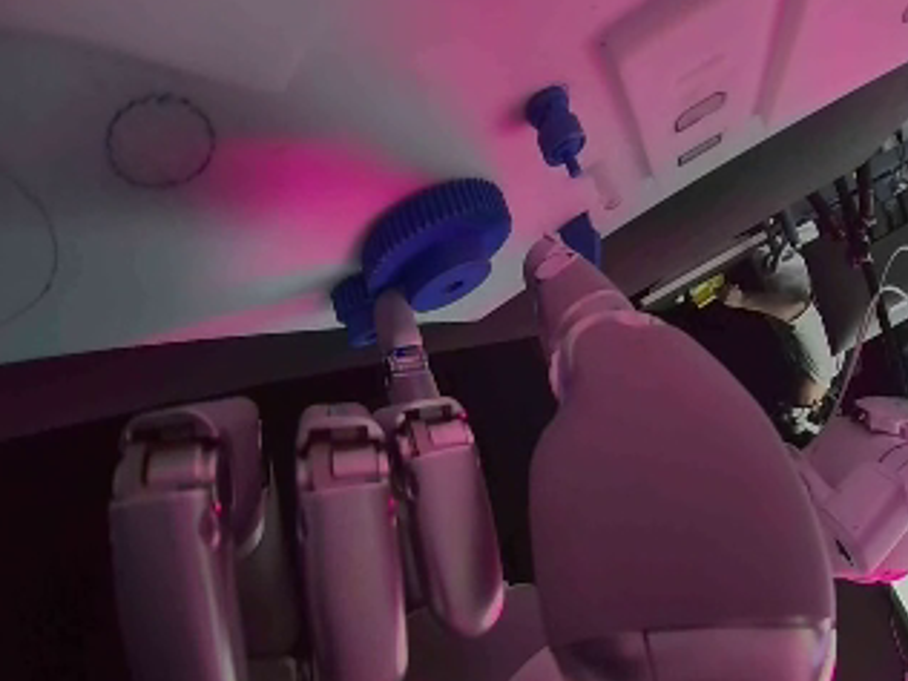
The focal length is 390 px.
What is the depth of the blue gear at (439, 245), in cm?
13.7
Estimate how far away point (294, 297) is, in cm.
14.2
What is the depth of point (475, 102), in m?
0.095
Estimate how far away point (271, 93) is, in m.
0.062
